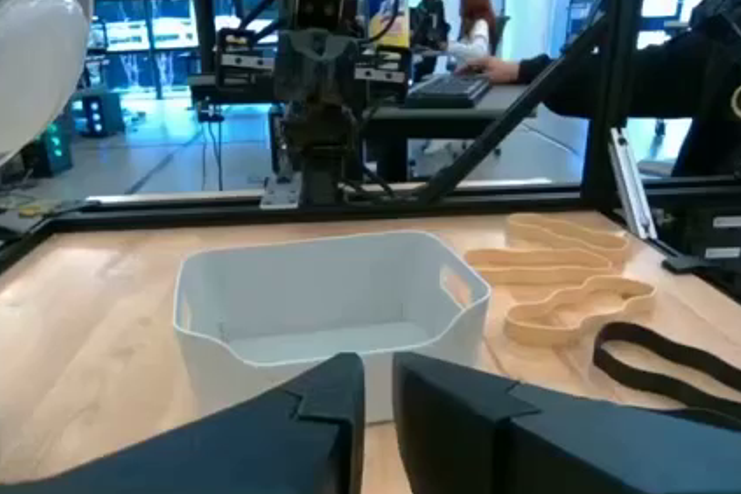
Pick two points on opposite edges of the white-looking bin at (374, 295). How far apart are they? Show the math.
True size ≈ 17.9 cm
Edge pixels: (181, 343), (484, 318)
Apparent size = sqrt((484 - 181)^2 + (343 - 318)^2) = 304 px
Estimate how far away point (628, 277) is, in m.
0.544
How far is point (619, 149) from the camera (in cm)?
68.9
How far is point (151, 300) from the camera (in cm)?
54.8
